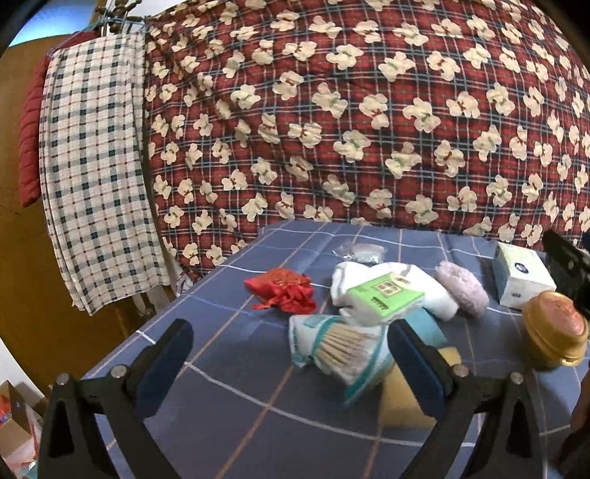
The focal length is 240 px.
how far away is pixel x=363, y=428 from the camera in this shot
about 4.9 inches
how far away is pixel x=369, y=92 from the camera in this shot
about 15.5 inches
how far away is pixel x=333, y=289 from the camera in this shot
about 10.2 inches
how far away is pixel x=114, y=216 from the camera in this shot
about 23.3 inches
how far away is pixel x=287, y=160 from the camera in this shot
about 20.9 inches
